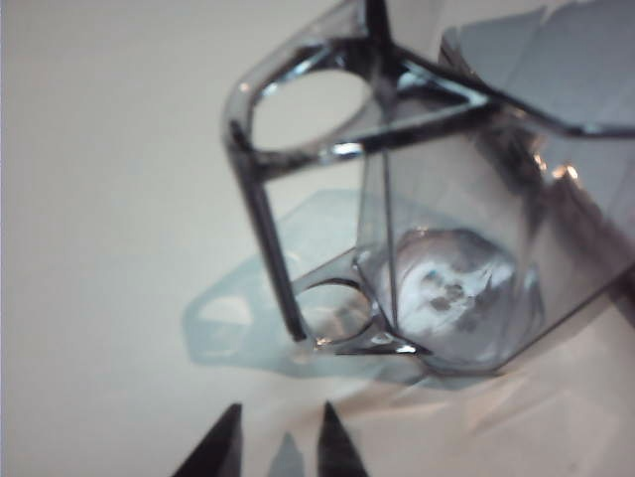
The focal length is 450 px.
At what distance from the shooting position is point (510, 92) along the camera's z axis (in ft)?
0.64

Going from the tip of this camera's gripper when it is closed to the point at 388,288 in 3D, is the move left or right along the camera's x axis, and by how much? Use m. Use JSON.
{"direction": "right", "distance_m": 0.031}

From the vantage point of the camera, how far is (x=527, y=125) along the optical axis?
0.19 meters

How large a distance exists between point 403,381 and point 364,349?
0.01 metres

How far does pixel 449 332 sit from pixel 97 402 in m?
0.11

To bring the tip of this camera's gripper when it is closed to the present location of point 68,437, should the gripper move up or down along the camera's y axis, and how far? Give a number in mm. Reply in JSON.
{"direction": "down", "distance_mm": 19}

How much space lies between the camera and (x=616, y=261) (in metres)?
0.17

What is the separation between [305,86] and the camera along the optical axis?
0.23 m

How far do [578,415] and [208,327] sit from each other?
0.385 feet

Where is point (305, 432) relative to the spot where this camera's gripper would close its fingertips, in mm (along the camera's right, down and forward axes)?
(3, 18, 36)

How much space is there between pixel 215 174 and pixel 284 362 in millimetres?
92

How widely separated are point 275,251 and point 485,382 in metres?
0.08

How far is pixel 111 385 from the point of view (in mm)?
139

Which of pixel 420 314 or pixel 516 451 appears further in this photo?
pixel 420 314

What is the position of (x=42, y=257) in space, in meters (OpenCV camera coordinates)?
(-0.106, 0.007, 0.168)

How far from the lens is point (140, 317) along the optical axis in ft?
0.50

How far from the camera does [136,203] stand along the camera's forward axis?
185 mm

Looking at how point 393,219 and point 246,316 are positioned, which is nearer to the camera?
point 246,316

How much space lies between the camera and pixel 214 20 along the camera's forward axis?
27.7cm

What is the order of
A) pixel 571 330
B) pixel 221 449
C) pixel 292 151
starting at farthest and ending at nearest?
pixel 292 151 > pixel 571 330 > pixel 221 449

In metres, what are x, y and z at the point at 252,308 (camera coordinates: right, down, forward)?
(-0.025, 0.024, 0.155)

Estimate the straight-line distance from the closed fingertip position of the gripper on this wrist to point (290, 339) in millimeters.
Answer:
54

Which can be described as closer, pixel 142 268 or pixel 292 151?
pixel 142 268

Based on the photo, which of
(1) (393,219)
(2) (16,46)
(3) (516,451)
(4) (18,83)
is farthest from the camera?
(2) (16,46)

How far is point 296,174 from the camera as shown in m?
0.19

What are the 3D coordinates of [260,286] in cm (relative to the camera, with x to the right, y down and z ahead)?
(-2.3, 1.7, 16.1)

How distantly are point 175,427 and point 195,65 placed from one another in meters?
0.19
